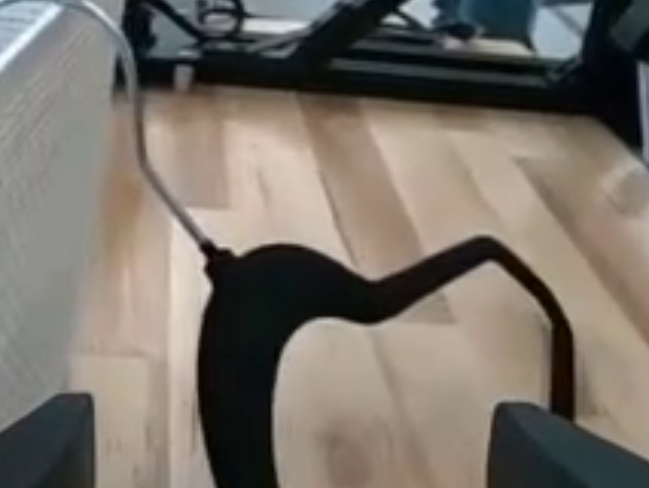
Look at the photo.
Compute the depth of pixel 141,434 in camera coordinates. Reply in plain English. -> The camera is separated from pixel 141,434 by 35.7 centimeters.
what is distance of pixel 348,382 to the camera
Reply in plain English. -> Measured from the camera, pixel 348,382 is 41.3 centimeters away.
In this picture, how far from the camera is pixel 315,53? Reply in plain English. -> Along the camera's viewing axis, pixel 315,53 is 74.2 centimeters out.
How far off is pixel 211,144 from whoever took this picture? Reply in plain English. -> The camera is separated from pixel 211,144 by 62.3 centimeters.
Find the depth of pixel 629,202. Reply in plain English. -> The depth of pixel 629,202 is 64.7 centimeters.
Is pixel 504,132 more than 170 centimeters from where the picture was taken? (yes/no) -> no
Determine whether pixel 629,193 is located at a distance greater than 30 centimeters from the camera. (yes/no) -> yes
